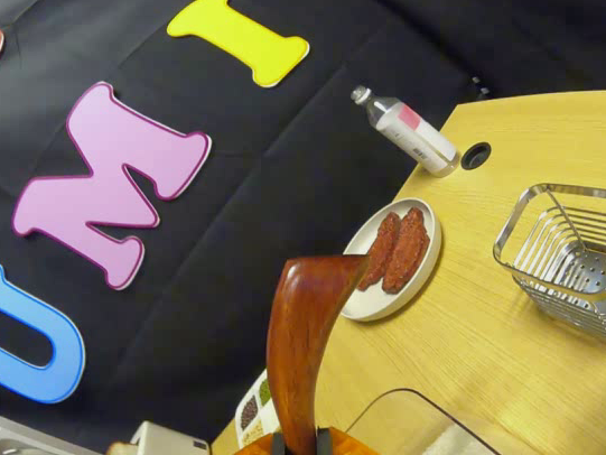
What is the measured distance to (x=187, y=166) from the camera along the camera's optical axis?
25.17 inches

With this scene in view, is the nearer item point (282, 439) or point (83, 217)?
point (282, 439)

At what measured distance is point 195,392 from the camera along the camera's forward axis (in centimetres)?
68.8

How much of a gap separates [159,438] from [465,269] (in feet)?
2.057

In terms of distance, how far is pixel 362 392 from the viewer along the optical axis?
15.34 inches

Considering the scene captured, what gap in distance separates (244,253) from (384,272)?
0.969ft

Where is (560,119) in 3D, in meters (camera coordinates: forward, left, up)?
(0.343, -0.312, 0.164)

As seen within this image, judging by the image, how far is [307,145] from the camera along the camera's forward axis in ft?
2.251

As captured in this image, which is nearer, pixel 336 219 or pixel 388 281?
pixel 388 281

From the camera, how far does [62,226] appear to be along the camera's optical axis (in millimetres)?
590

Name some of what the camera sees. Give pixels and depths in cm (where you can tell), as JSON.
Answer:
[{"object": "bottle", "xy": [407, 131], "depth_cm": 46.7}, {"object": "wire chopstick holder", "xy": [576, 260]}]

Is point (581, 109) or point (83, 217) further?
point (83, 217)

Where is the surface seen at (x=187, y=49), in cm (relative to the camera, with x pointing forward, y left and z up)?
(61.5, 22.3, 40.9)

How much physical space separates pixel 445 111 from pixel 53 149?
0.830 m

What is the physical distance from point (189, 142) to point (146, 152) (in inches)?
3.33

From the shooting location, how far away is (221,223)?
0.666m

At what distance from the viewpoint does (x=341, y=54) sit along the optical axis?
2.241 ft

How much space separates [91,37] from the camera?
0.562 m
